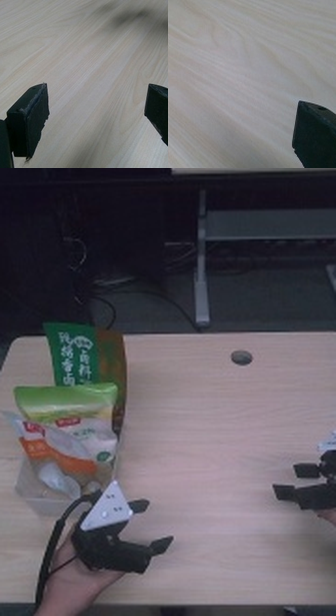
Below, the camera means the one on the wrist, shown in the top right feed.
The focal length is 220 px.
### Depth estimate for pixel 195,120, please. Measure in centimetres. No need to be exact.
17 centimetres

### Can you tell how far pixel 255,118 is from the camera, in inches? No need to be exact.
7 inches

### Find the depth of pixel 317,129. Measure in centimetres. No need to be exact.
9 centimetres

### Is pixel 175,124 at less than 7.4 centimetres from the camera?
no

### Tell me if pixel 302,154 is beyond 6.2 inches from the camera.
no

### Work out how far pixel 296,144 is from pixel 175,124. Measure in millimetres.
108 millimetres

